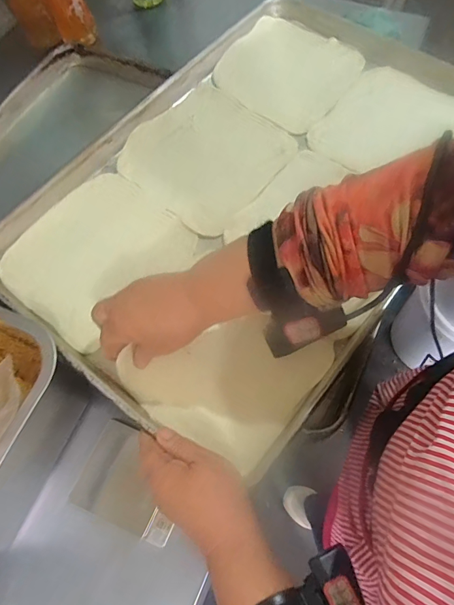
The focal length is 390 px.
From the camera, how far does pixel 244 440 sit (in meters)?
0.358

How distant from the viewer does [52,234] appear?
466 millimetres

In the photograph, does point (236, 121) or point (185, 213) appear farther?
point (236, 121)

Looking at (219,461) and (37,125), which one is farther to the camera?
(37,125)

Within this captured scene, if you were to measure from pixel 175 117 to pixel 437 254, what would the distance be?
1.393 ft

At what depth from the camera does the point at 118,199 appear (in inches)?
19.42

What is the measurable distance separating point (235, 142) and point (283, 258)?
30.4 cm

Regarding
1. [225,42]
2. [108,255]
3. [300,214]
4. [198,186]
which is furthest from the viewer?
[225,42]

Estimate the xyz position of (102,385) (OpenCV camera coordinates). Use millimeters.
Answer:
(-119, 80, 374)

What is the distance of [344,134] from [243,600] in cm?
52.4

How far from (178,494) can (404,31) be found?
873 mm

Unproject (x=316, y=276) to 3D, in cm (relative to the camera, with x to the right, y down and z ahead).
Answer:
(6.5, -1.8, 27.8)

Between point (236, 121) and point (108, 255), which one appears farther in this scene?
point (236, 121)

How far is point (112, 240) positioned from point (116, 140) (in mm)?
149

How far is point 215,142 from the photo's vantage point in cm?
53.2

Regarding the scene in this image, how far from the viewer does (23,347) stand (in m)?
0.451

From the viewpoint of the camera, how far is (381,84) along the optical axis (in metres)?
0.560

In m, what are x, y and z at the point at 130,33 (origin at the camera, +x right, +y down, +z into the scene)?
(-0.211, -0.587, 0.902)

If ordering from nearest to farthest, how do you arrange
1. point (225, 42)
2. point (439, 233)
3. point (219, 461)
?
point (439, 233) < point (219, 461) < point (225, 42)

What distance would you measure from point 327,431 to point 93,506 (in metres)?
0.275

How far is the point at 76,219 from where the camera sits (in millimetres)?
478

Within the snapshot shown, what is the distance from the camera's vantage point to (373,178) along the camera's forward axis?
0.271 meters

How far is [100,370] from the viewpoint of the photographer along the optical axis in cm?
40.0
